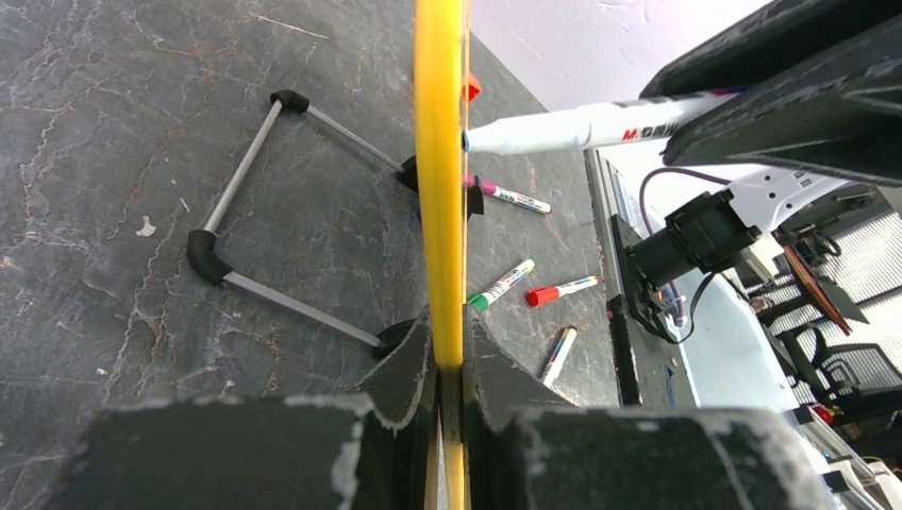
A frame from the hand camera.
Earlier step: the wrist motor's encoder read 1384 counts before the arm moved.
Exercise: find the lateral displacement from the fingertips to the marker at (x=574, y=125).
0.028 meters right, approximately.
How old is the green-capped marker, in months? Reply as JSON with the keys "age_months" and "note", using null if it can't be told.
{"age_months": null, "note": "The photo does not show how old the marker is."}
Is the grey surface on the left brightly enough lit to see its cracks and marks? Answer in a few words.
Yes, clearly lit
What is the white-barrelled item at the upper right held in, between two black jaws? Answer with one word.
Gripper
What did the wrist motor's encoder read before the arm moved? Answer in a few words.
1384 counts
